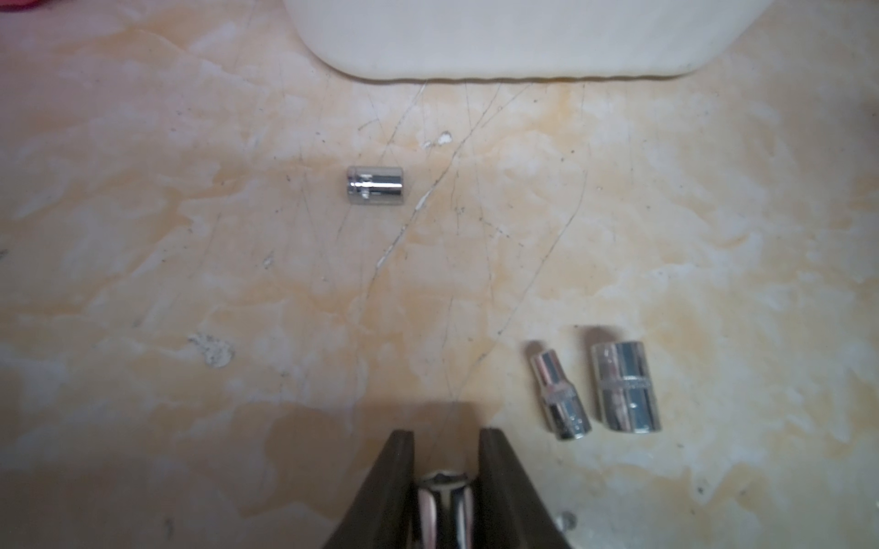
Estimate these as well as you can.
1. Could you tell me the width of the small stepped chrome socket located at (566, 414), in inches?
That'd be about 0.4 in.
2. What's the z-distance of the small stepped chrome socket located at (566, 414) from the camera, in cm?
Roughly 9.8 cm.
